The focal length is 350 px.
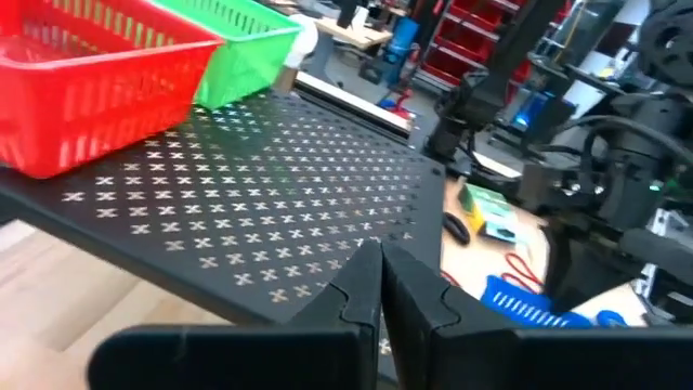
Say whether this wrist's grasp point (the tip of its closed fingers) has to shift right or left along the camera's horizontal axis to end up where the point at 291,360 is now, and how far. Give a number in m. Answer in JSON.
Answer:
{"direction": "left", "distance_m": 0.016}

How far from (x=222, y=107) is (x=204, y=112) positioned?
0.057 feet

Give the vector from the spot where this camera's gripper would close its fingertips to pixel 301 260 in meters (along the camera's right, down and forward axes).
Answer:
(-0.033, 0.010, 0.055)

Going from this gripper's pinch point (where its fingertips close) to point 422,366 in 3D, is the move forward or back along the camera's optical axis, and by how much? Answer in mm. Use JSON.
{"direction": "back", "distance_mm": 46}

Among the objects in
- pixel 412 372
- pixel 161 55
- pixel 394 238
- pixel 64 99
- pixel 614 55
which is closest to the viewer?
pixel 412 372

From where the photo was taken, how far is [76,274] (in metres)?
0.26

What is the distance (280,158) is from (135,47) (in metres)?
0.11

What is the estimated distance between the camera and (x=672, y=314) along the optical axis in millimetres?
637

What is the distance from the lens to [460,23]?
142.64 inches

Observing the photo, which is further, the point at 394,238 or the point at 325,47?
the point at 325,47

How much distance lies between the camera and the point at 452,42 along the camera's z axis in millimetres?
3730

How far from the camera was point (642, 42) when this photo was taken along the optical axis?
0.981 ft

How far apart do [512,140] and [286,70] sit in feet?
12.12

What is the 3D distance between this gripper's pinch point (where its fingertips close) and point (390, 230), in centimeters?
10.0

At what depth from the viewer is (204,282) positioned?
0.14m

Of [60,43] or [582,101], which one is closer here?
[60,43]

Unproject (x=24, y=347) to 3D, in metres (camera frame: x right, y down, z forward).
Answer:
(-0.199, 0.091, 0.213)

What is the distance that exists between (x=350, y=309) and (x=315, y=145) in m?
0.20

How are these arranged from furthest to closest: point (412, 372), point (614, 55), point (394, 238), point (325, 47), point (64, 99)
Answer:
point (614, 55)
point (325, 47)
point (394, 238)
point (64, 99)
point (412, 372)

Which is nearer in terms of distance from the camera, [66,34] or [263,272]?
[263,272]

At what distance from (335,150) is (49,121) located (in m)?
0.17

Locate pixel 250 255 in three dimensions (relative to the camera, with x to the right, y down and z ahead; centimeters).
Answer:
(-4.4, 2.5, 15.6)

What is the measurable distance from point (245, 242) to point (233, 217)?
17 mm

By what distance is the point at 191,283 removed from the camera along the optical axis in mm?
135

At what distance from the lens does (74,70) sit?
121 mm

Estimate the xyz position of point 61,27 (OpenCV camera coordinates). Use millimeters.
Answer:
(-181, -107, 218)

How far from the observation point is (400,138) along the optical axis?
0.67m
